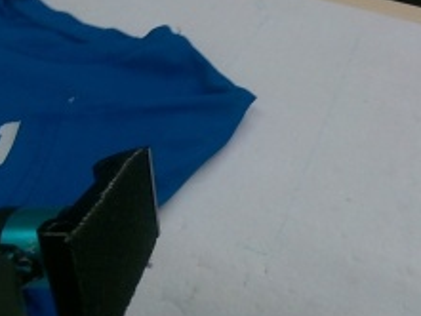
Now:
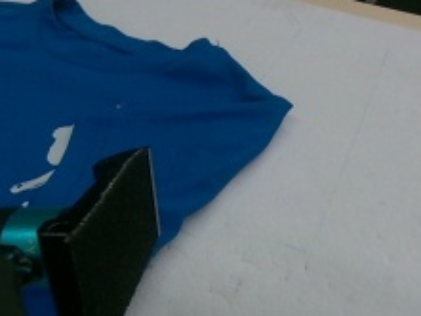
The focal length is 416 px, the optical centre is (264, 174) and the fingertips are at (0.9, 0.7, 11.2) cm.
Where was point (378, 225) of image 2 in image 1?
[342, 224]
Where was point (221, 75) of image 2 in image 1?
[183, 65]
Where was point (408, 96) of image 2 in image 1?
[378, 85]
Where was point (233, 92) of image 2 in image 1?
[194, 83]
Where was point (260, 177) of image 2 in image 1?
[220, 175]
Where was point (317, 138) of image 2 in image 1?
[281, 131]
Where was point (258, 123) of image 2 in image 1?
[220, 117]
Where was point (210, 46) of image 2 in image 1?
[171, 34]
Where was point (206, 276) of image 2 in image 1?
[160, 283]
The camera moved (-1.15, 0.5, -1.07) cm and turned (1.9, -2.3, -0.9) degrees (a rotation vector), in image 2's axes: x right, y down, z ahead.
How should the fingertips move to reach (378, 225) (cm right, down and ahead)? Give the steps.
Same point in image 1: (342, 224)
Lens distortion: small
With the camera's turn undone = (342, 224) rotated by (-1.9, 2.3, 0.9) degrees = (359, 240)
Parallax in x = 359 − 378 = -19 px
Pixels from centre = 359 − 264 = 95 px
Depth = (focal length × move right − pixels from centre × move ahead) / parallax = (416 × (-1.15) − 95 × (-1.07)) / (-19) = (-478.4 − (-101.65)) / (-19) = -376.75 / (-19) = 19.8 cm
Right of the camera = (x − centre x) × depth / focal length = (378 − 264) × 19.8 / 416 = 5.4 cm
Down from the camera = (y − centre y) × depth / focal length = (225 − 174) × 19.8 / 416 = 2.4 cm
Offset = (right, down, depth) − fingertips = (5.4, 2.4, 19.8) − (0.9, 0.7, 11.2) = (4.5, 1.7, 8.6) cm
Is that point where the fingertips would close? no
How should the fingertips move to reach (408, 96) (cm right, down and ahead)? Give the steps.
Same point in image 1: (378, 85)
Lens distortion: small, but the point shifts too little to triangulate reliably
Depth ≈ 27.8 cm
Right of the camera = (x − centre x) × depth / focal length = (408 − 264) × 27.8 / 416 = 9.6 cm
Down from the camera = (y − centre y) × depth / focal length = (96 − 174) × 27.8 / 416 = -5.2 cm
Offset = (right, down, depth) − fingertips = (9.6, -5.2, 27.8) − (0.9, 0.7, 11.2) = (8.7, -5.9, 16.6) cm
Is that point where the fingertips would close? no
